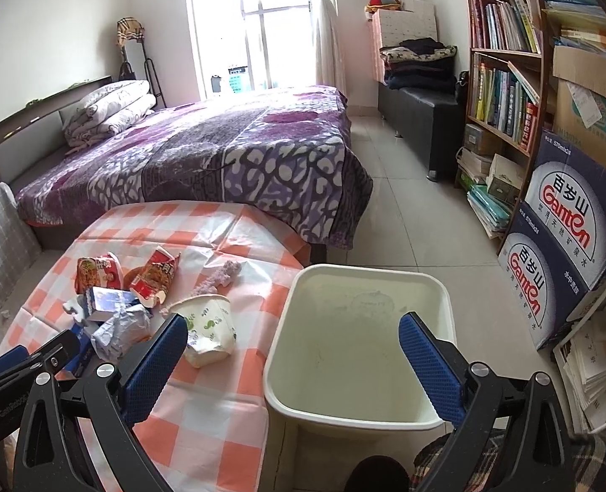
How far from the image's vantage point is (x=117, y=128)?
4.277 ft

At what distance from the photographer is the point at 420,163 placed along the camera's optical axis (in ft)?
4.294

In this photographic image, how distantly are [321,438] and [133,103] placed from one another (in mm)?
2243

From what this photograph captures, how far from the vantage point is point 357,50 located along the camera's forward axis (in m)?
1.827

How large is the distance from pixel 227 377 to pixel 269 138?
0.545 meters

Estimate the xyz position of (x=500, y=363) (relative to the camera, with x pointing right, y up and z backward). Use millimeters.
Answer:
(487, -287, -452)

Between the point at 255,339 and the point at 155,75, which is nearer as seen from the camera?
the point at 255,339

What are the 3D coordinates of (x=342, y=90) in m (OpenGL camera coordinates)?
(0.366, 1.408, -2.041)

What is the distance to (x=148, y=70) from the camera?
77.15 inches

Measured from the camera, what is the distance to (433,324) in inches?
13.36

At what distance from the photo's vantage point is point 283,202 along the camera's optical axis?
22.32 inches

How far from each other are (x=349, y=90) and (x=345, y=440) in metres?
2.530

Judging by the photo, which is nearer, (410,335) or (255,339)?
(410,335)

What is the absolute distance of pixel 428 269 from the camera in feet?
2.342

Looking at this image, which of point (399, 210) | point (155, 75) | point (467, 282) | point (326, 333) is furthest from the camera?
point (155, 75)

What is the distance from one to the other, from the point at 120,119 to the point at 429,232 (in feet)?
6.488

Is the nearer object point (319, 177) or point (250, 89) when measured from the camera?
point (319, 177)

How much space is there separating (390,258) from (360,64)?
2.072 m

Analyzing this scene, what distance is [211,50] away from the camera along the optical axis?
2.032 meters

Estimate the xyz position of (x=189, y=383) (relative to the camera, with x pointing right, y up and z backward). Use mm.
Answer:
(-131, -161, -251)

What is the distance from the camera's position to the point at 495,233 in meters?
0.699

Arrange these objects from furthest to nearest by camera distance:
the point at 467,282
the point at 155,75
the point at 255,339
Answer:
the point at 155,75, the point at 467,282, the point at 255,339

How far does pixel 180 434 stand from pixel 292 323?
0.213 m
